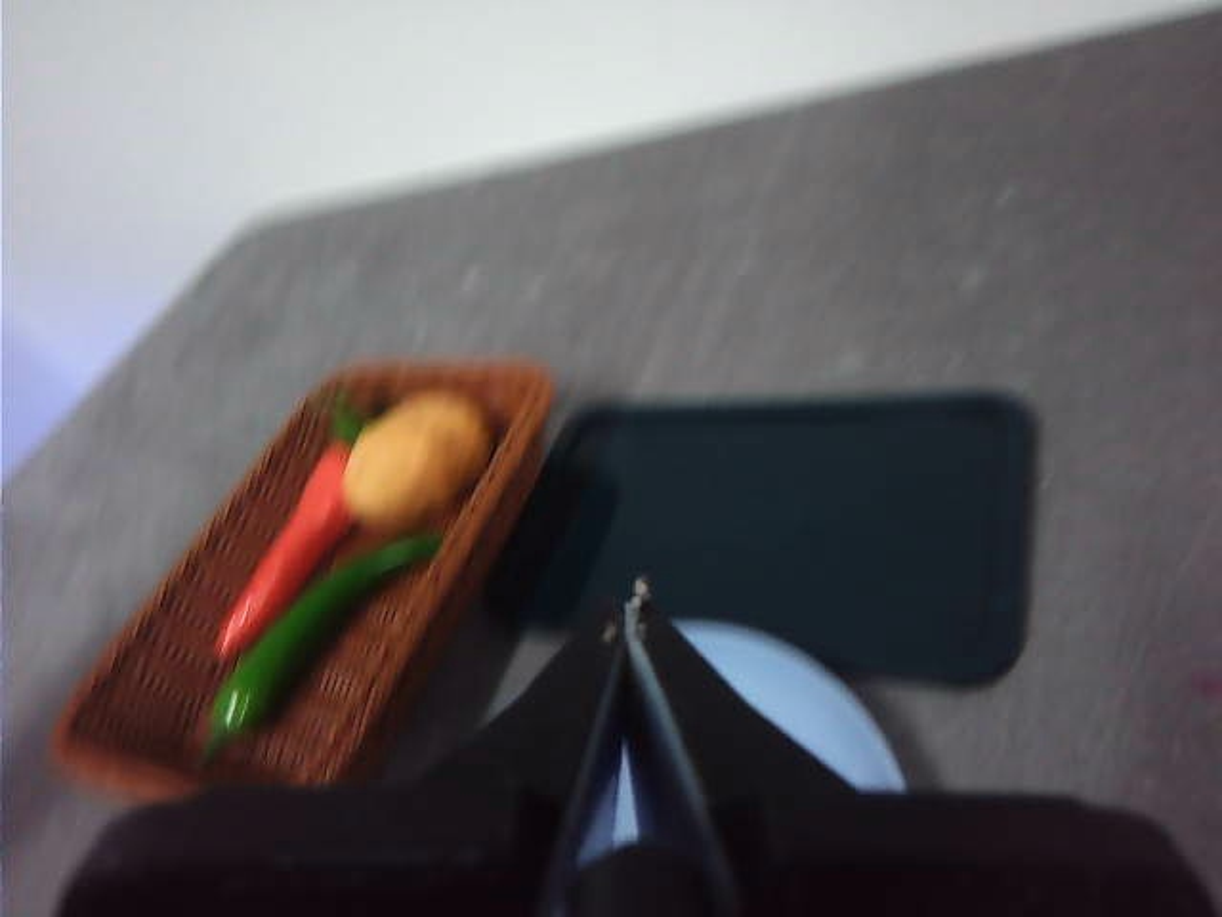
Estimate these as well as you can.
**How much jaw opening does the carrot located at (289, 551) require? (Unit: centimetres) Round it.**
I'd put it at 3 centimetres.

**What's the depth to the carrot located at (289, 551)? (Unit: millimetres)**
510 millimetres, roughly.

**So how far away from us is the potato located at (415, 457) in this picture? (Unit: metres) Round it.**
Approximately 0.48 metres.

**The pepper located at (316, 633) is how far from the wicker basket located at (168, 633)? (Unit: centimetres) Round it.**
roughly 9 centimetres

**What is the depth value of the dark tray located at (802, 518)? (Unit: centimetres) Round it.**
Depth: 43 centimetres.

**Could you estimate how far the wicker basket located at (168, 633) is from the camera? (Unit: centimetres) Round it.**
The wicker basket located at (168, 633) sits about 48 centimetres away.

